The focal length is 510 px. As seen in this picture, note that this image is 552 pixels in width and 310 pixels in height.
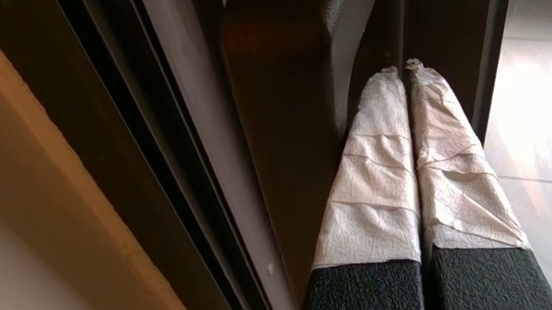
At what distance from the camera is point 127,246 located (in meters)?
0.284

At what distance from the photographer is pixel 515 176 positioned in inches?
52.09

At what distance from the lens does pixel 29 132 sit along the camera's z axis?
214 millimetres

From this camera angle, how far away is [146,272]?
30.6 cm

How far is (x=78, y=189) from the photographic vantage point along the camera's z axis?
24.2 centimetres

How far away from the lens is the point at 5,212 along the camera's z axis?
0.217 m

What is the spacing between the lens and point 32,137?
216 mm

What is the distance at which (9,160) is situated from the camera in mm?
211

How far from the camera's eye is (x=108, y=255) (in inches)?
10.82
